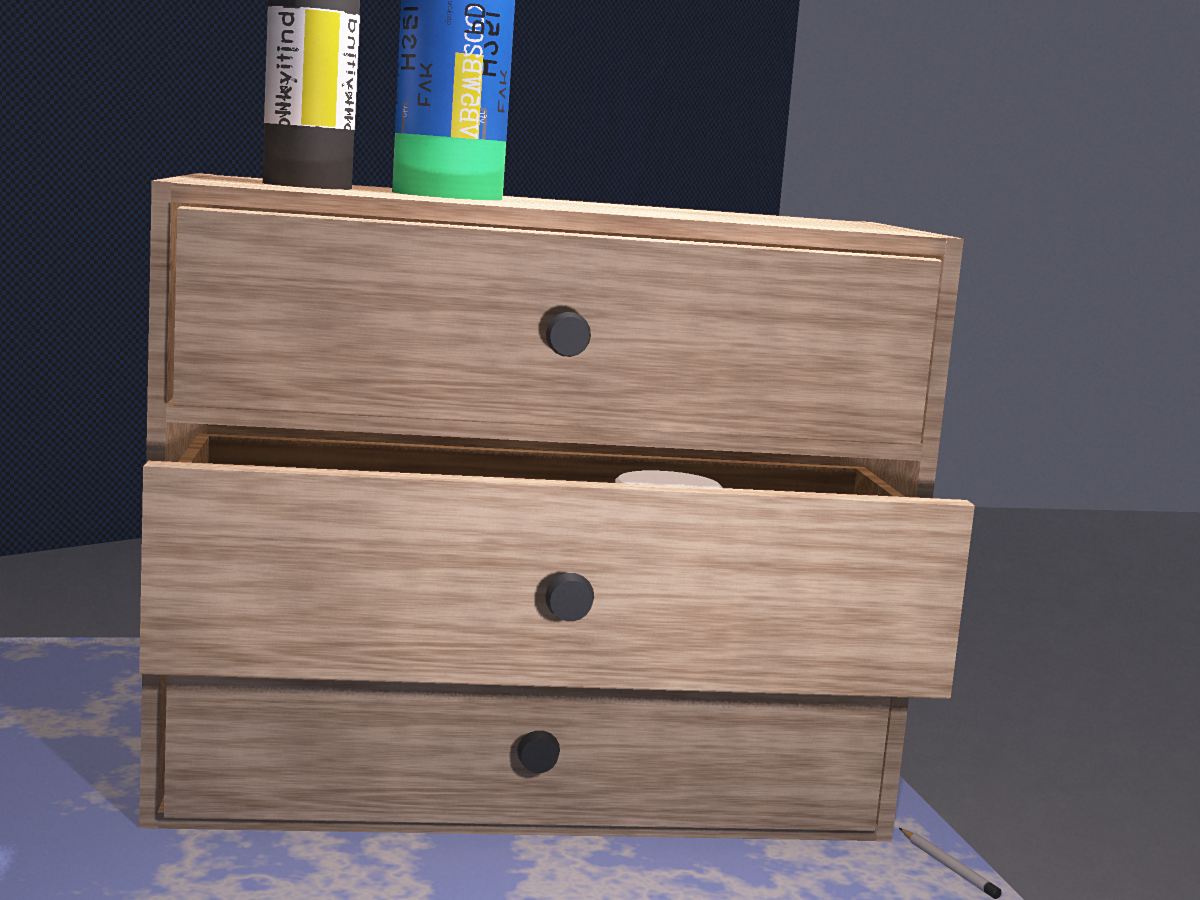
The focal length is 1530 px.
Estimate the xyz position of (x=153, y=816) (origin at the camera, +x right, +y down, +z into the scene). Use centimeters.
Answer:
(-29.3, 24.0, 100.3)

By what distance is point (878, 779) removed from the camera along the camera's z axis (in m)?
1.047

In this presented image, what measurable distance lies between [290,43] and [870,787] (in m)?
0.631

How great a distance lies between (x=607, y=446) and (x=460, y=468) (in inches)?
6.45

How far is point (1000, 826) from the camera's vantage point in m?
3.101

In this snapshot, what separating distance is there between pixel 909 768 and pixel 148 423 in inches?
106.20

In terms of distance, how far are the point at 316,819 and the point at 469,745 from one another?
111 mm

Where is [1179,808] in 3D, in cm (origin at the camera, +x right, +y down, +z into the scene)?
(123.5, 76.4, 326.2)

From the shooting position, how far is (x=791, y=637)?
90.7 centimetres

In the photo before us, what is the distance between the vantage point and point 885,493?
1.038 meters

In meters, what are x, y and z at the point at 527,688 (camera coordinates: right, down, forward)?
(-0.048, 0.156, 1.004)

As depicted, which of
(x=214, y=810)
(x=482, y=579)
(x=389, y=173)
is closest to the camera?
(x=482, y=579)

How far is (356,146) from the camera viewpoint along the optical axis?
5.029 metres

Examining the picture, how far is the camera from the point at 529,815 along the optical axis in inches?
40.24

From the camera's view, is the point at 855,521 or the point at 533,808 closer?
the point at 855,521

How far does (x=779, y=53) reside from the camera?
641.8cm

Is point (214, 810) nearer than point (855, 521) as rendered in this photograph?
No

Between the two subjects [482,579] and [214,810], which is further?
[214,810]

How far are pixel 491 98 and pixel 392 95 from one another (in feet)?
13.861

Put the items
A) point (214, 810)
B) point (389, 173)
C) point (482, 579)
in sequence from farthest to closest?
point (389, 173) → point (214, 810) → point (482, 579)

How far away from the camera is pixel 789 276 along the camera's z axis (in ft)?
3.184

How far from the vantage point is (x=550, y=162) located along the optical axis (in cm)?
563.7

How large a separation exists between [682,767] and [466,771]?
0.475 ft
